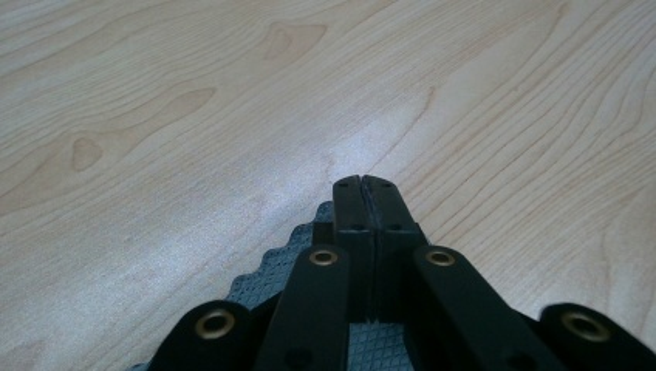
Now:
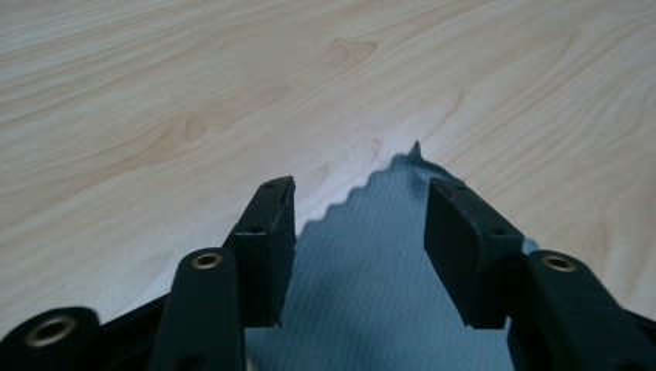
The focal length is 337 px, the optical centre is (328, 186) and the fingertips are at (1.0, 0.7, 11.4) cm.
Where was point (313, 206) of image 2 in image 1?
[244, 255]
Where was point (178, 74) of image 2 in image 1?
[64, 78]
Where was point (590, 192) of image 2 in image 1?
[586, 210]
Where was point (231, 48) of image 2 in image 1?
[137, 39]
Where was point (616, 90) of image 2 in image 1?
[613, 76]
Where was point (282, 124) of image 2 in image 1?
[204, 142]
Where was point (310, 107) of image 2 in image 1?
[241, 116]
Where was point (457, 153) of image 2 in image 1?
[428, 168]
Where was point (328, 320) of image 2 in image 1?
out of view
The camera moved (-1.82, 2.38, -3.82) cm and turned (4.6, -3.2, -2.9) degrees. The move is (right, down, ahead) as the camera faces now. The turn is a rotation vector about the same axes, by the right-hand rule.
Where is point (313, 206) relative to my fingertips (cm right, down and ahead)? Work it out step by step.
Same point in image 1: (244, 255)
Lens distortion: small
With the camera's turn undone = (244, 255) rotated by (-4.6, 3.2, 2.9) degrees = (258, 279)
Shift in y = 279 - 206 = 73 px
Pixels from centre = 279 - 186 = 93 px
Depth = (focal length × move down - pixels from centre × move ahead) / shift = (337 × 2.38 - 93 × (-3.82)) / 73 = (802.06 - (-355.26)) / 73 = 1157.32 / 73 = 15.9 cm
Right of the camera = (x - centre x) × depth / focal length = (313 - 328) × 15.9 / 337 = -0.7 cm
Down from the camera = (y - centre y) × depth / focal length = (206 - 186) × 15.9 / 337 = 0.9 cm
From the fingertips = (right, down, depth) - fingertips = (-0.7, 0.9, 15.9) - (1.0, 0.7, 11.4) = (-1.7, 0.2, 4.5) cm
Would closing now pinch that exact spot? no
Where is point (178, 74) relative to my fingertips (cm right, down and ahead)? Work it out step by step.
Same point in image 1: (64, 78)
Lens distortion: small
With the camera's turn undone = (64, 78) rotated by (-4.6, 3.2, 2.9) degrees = (103, 99)
Shift in x = 103 - 178 = -75 px
Pixels from centre = 103 - 328 = -225 px
Depth = (focal length × move right - pixels from centre × move ahead) / shift = (337 × (-1.82) - (-225) × (-3.82)) / (-75) = (-613.34 - 859.5) / (-75) = -1472.84 / (-75) = 19.6 cm
Right of the camera = (x - centre x) × depth / focal length = (178 - 328) × 19.6 / 337 = -8.7 cm
Down from the camera = (y - centre y) × depth / focal length = (74 - 186) × 19.6 / 337 = -6.5 cm
From the fingertips = (right, down, depth) - fingertips = (-8.7, -6.5, 19.6) - (1.0, 0.7, 11.4) = (-9.7, -7.2, 8.2) cm
Would closing now pinch that exact spot? no
